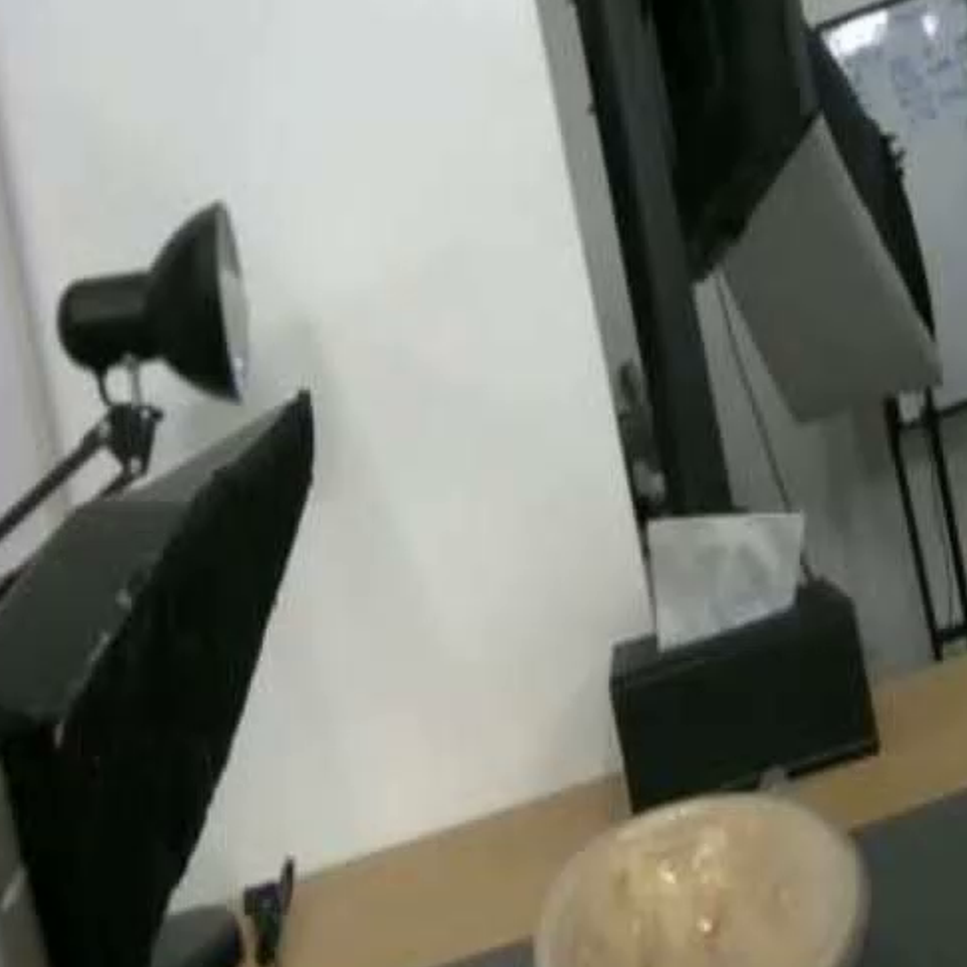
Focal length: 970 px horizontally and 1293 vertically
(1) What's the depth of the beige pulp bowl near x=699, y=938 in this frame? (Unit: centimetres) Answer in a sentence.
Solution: The estimated depth of the beige pulp bowl near x=699, y=938 from the camera is 50.0 centimetres.
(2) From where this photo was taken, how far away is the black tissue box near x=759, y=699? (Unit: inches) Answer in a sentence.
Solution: From where the picture was taken, the black tissue box near x=759, y=699 is about 29.4 inches away.
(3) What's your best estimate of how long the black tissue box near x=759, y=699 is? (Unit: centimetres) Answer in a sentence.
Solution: The longest visible dimension of the black tissue box near x=759, y=699 is 19.1 centimetres.
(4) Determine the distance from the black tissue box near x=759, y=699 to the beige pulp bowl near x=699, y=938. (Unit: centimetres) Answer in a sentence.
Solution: From the black tissue box near x=759, y=699 to the beige pulp bowl near x=699, y=938 it is 26.0 centimetres.
